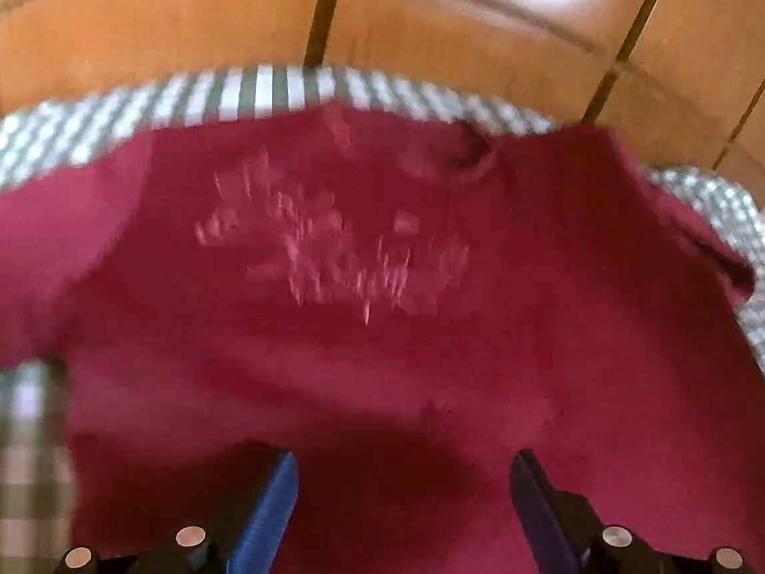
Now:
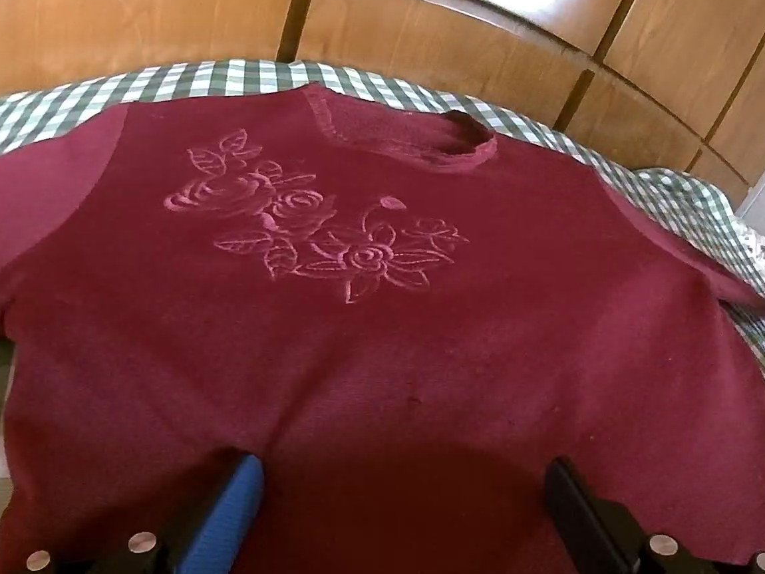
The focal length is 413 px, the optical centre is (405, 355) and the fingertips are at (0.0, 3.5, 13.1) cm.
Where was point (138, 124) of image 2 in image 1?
[165, 153]
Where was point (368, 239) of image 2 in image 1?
[385, 260]
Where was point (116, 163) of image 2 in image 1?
[148, 194]
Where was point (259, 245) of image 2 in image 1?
[285, 269]
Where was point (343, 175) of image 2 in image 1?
[360, 197]
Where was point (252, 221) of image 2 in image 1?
[277, 246]
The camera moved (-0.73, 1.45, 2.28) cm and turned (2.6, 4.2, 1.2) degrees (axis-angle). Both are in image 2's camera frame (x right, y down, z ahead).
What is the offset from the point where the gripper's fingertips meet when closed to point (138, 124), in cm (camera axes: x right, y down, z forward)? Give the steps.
Same point in image 1: (165, 153)
Lens distortion: too large to triangulate
Depth ~ 16.0 cm
Right of the camera ~ -14.3 cm
Down from the camera ~ -12.4 cm
From the fingertips = (right, down, depth) - fingertips = (-14.3, -12.4, 16.0) - (0.0, 3.5, 13.1) = (-14.3, -15.9, 2.9) cm
If I closed now, would that point be between the fingertips? no
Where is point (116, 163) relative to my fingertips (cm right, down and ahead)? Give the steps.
Same point in image 1: (148, 194)
Lens distortion: too large to triangulate
Depth ~ 14.2 cm
Right of the camera ~ -13.5 cm
Down from the camera ~ -9.0 cm
From the fingertips = (right, down, depth) - fingertips = (-13.5, -9.0, 14.2) - (0.0, 3.5, 13.1) = (-13.5, -12.5, 1.1) cm
If I closed now, would that point be between the fingertips? no
